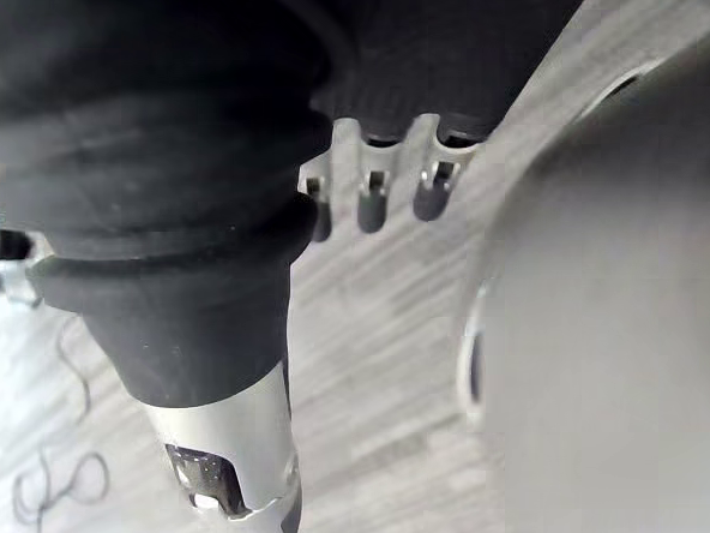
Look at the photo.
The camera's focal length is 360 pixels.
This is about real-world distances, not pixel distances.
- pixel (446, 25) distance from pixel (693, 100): 10.3 centimetres
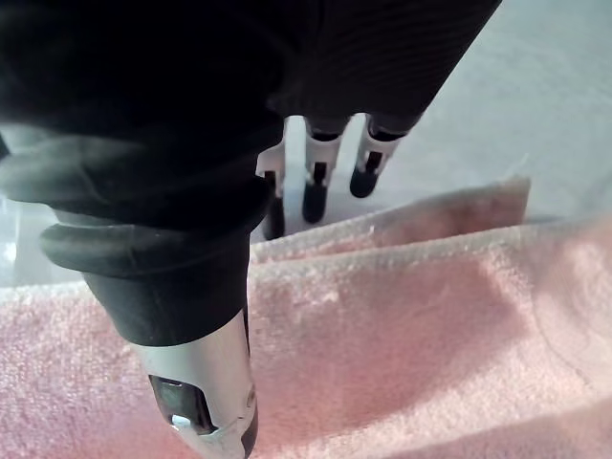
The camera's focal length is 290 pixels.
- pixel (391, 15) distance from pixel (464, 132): 20.4 centimetres
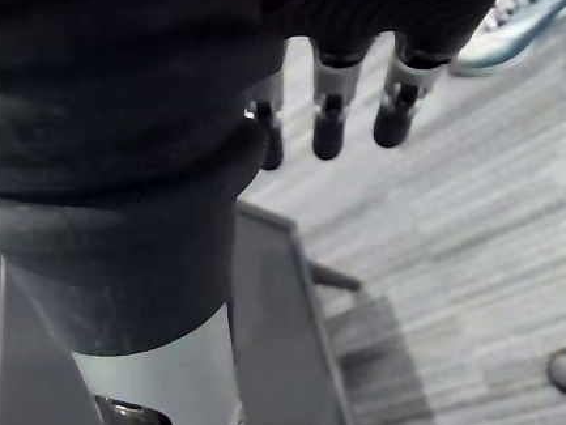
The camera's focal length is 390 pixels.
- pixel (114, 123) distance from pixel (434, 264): 67.2 centimetres
